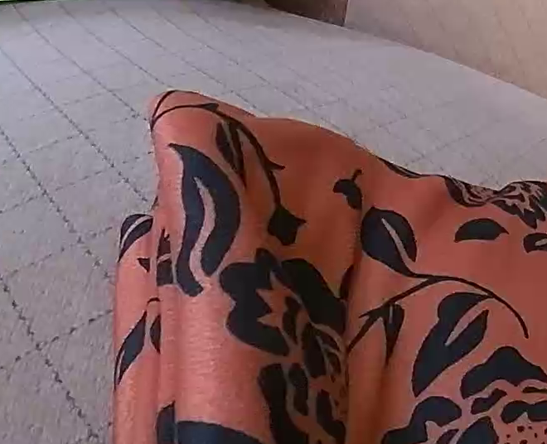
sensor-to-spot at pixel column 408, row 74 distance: 43.6 cm.
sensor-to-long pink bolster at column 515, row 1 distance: 53.4 cm.
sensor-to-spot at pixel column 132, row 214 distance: 19.7 cm.
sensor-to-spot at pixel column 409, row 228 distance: 16.2 cm.
